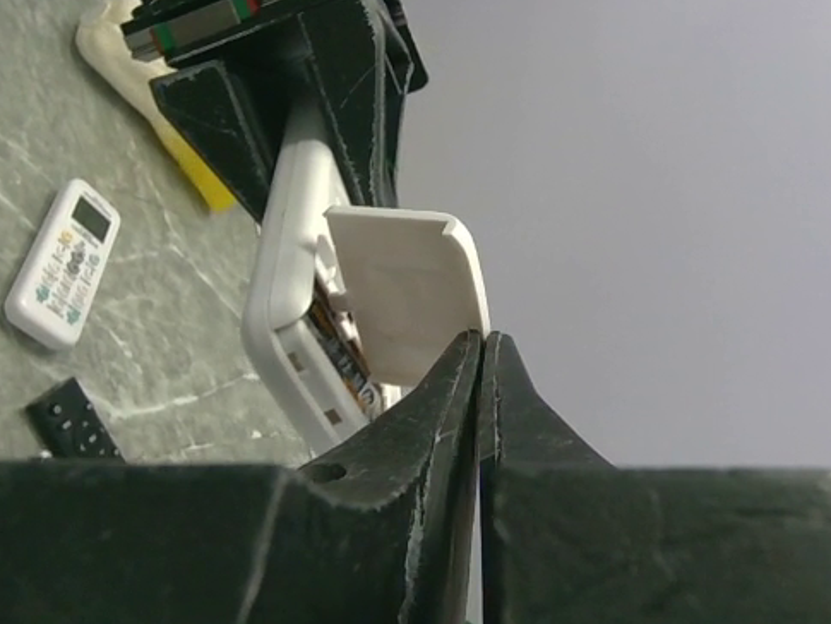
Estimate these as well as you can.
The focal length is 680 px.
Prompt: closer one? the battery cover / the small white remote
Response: the battery cover

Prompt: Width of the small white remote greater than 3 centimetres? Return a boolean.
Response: true

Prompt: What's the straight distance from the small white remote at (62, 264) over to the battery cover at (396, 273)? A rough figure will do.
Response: 41 centimetres

